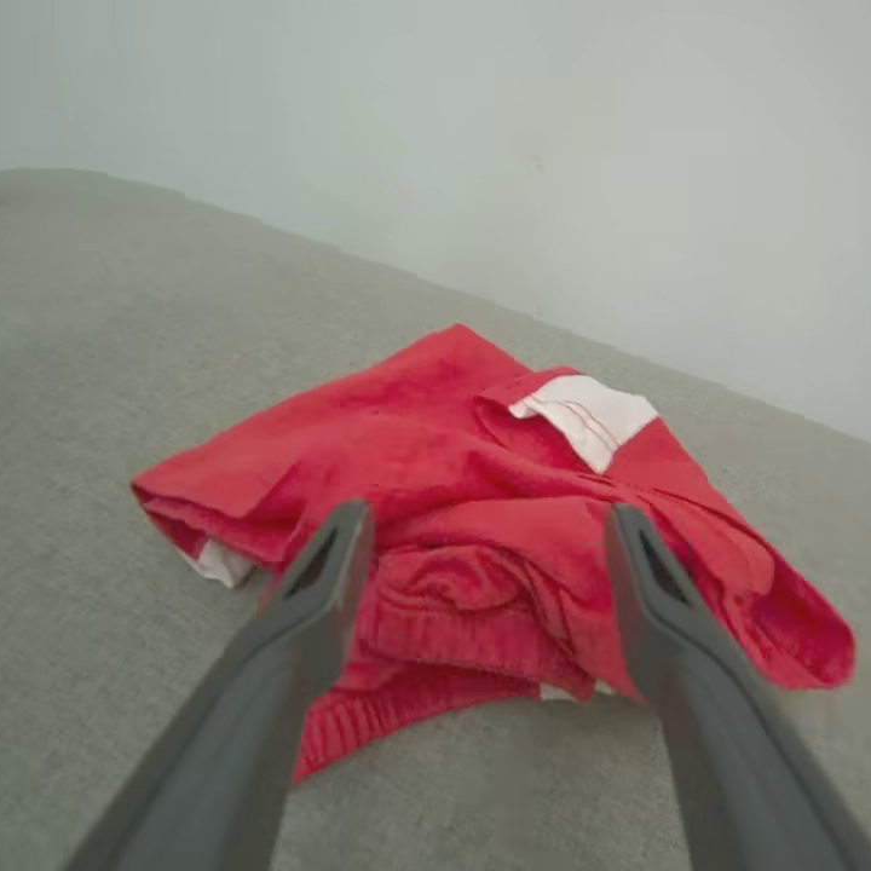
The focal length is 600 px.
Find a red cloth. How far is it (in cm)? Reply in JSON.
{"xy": [486, 600], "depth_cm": 13.4}
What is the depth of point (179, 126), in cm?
73.0
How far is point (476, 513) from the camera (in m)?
0.14
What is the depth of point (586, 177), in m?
0.56
